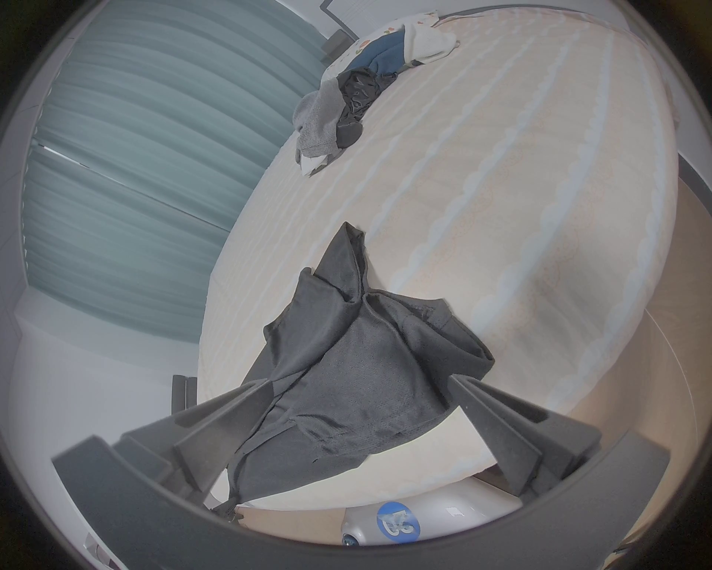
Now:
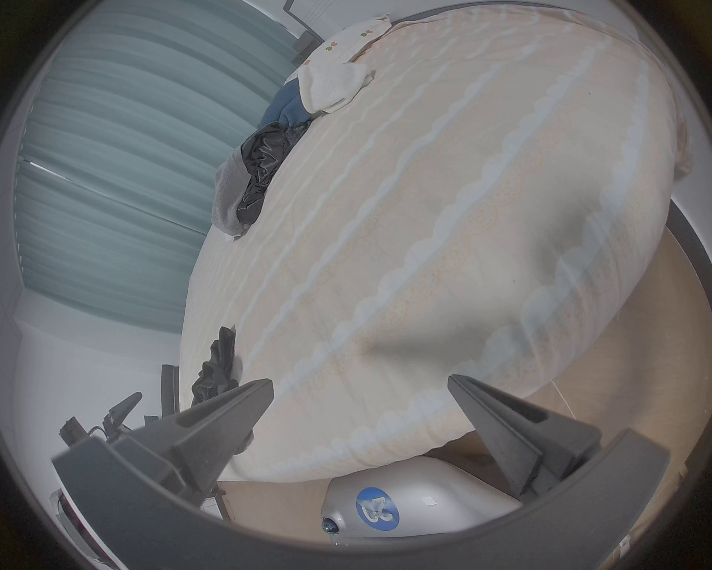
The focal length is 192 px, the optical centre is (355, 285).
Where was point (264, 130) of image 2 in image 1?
[357, 69]
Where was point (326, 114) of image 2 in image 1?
[420, 64]
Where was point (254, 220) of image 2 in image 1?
[354, 140]
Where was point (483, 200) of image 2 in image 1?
out of view
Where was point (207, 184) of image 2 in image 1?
[233, 176]
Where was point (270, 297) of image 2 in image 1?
[458, 151]
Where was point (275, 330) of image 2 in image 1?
[495, 167]
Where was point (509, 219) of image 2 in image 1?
out of view
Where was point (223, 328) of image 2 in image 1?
[344, 226]
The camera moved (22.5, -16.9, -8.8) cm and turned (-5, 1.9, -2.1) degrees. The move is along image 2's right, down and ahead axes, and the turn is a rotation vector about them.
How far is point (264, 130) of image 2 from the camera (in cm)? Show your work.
Same point in image 1: (357, 69)
Lens distortion: too large to triangulate
Depth by eye ≈ 34.2 cm
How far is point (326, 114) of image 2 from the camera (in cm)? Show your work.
Same point in image 1: (420, 64)
Lens distortion: too large to triangulate
Depth by eye ≈ 32.8 cm
